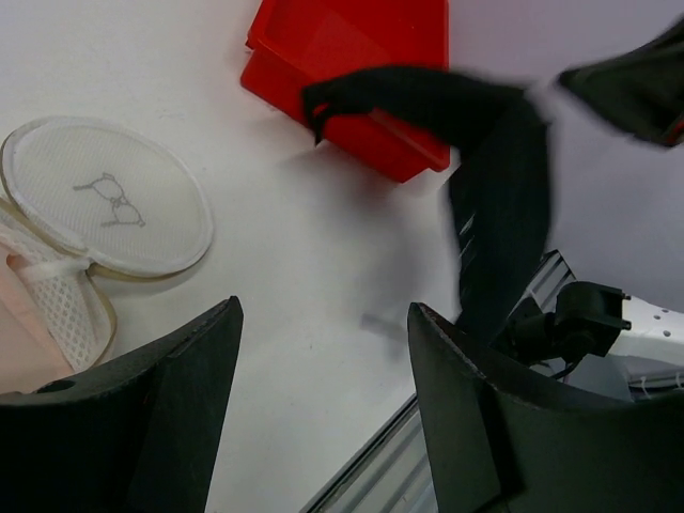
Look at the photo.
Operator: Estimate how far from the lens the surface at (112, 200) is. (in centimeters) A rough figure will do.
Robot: 35 centimeters
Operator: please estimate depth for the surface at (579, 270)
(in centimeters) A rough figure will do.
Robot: 81 centimeters
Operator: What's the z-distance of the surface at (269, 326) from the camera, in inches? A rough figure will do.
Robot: 16 inches
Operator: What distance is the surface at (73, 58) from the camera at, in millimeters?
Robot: 384 millimeters
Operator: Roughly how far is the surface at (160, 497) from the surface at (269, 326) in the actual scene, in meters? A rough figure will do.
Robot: 0.32 meters
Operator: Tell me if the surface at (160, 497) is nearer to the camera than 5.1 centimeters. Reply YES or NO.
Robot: NO
